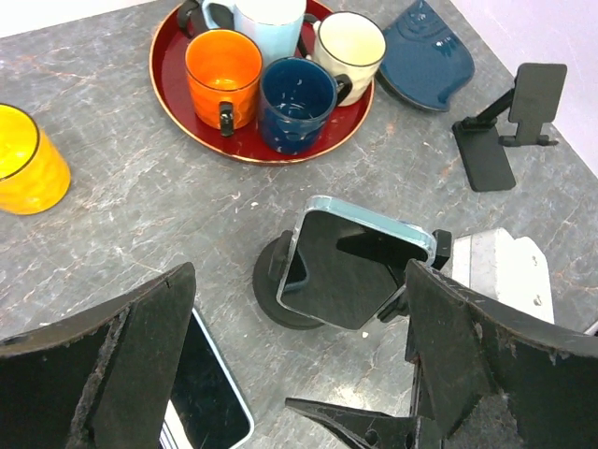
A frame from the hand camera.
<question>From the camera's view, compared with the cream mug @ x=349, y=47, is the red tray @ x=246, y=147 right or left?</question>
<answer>left</answer>
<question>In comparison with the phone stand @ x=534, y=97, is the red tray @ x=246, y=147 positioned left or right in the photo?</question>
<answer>left</answer>
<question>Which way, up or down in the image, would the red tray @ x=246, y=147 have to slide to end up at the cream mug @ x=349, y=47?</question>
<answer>up</answer>
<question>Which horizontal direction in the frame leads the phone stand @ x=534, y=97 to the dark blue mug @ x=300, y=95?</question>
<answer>left</answer>
